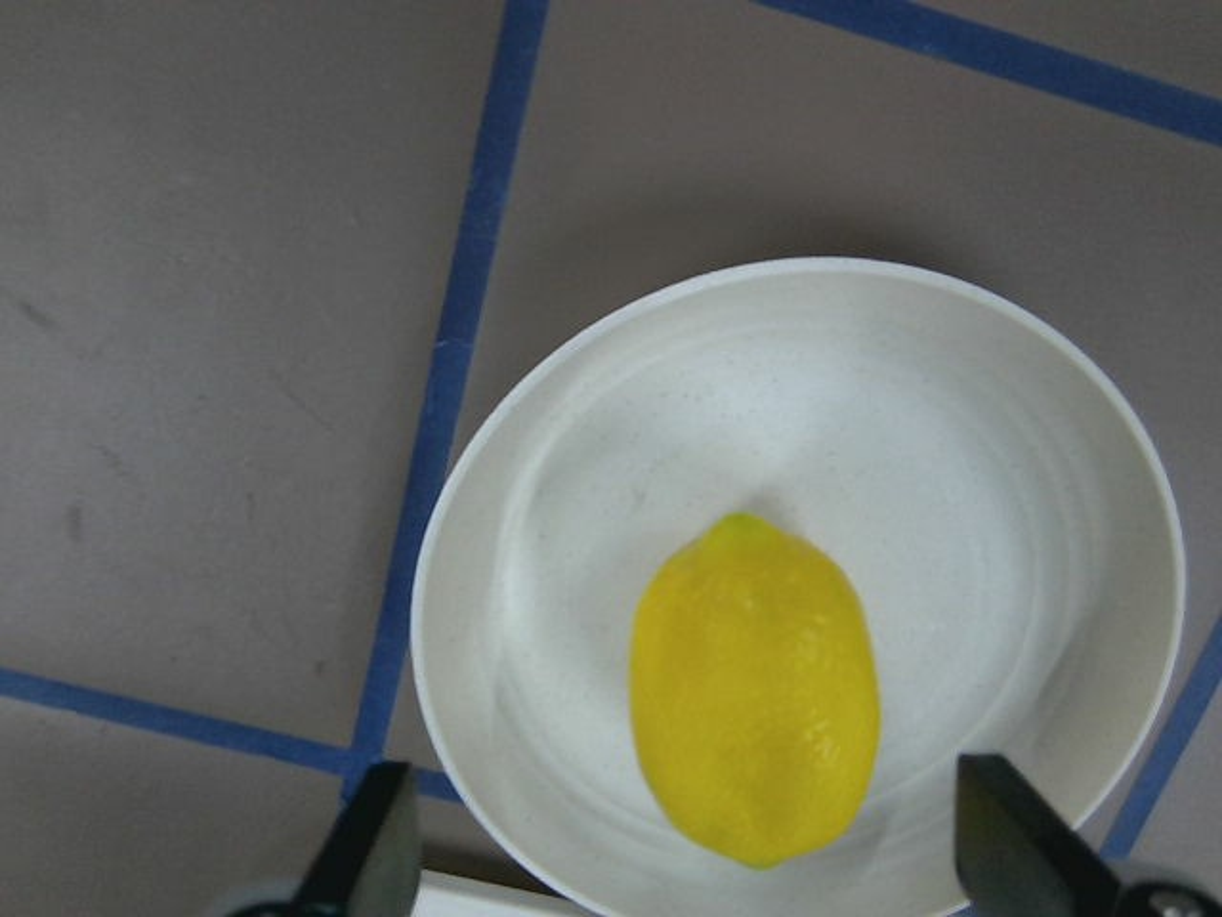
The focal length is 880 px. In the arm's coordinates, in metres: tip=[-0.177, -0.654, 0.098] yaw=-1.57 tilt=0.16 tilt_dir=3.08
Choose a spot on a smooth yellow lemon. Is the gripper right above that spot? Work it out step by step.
Smooth yellow lemon: at (755, 688)
Going straight down, the gripper lands at: (670, 673)
Gap right in the image ≈ 0.018 m
Gap up in the image ≈ 0.000 m
Image right, in the arm's axes = (cos(yaw), sin(yaw)) = (cos(-1.57), sin(-1.57)) = (0.001, -1.000)
Image up, in the arm's axes = (-sin(yaw), cos(yaw)) = (1.000, 0.001)
Move = gap right * image right + gap up * image up = 0.018 * (0.001, -1.000) + 0.000 * (1.000, 0.001) = (0.000, -0.018) m
New position = tip + move = (-0.177, -0.654) + (0.000, -0.018) = (-0.177, -0.672) m
Distance to move = sqrt(0.000^2 + (-0.018)^2) = 0.018 m
Lined up (within 0.02 m)? 0.018 < 0.02, so yes
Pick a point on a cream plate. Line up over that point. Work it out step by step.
Cream plate: at (571, 575)
Going straight down, the gripper lands at: (670, 673)
Gap right in the image ≈ -0.025 m
Gap up in the image ≈ 0.004 m
Image right, in the arm's axes = (cos(yaw), sin(yaw)) = (cos(-1.57), sin(-1.57)) = (0.001, -1.000)
Image up, in the arm's axes = (-sin(yaw), cos(yaw)) = (1.000, 0.001)
Move = gap right * image right + gap up * image up = -0.025 * (0.001, -1.000) + 0.004 * (1.000, 0.001) = (0.004, 0.025) m
New position = tip + move = (-0.177, -0.654) + (0.004, 0.025) = (-0.173, -0.629) m
Distance to move = sqrt(0.004^2 + 0.025^2) = 0.025 m
Lined up before the move (within 0.02 m)? 0.025 >= 0.02, so no
